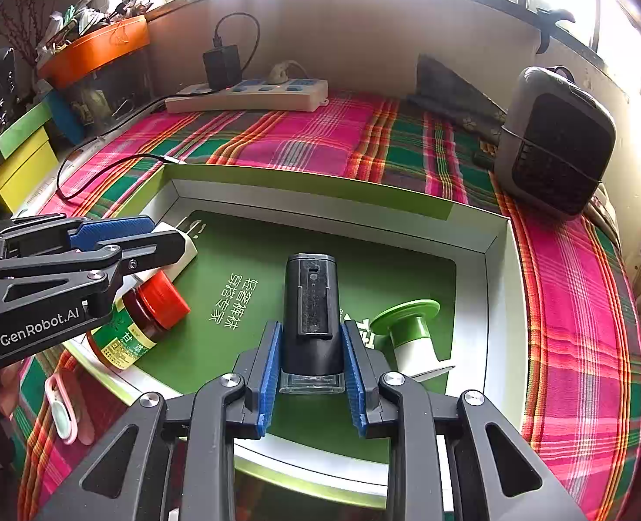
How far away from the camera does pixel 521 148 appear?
0.17m

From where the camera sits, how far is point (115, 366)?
0.10 m

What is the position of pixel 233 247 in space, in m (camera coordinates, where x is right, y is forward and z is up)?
(-0.055, 0.164, 0.009)

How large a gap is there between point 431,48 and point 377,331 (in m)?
0.38

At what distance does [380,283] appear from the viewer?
148 mm

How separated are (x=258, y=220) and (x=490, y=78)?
37.9cm

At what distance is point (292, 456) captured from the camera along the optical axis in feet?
0.31

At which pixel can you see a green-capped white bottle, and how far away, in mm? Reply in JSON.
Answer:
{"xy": [409, 331], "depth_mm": 105}

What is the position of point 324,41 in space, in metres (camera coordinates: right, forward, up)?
(0.011, 0.306, 0.331)

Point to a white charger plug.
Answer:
(189, 252)

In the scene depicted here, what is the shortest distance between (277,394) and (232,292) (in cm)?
6.3

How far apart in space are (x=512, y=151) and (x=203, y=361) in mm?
280

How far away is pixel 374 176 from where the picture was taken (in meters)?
0.21

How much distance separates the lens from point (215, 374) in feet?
0.38

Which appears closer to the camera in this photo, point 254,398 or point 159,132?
point 254,398

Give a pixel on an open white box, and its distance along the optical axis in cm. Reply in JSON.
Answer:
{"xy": [310, 178], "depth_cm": 15.3}

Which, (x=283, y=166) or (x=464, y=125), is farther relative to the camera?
(x=464, y=125)

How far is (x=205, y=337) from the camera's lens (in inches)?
5.04

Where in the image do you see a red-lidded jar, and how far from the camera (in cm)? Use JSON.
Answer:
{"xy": [153, 304], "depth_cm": 10.8}

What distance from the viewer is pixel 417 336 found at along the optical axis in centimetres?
10.3

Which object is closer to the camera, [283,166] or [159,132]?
[283,166]
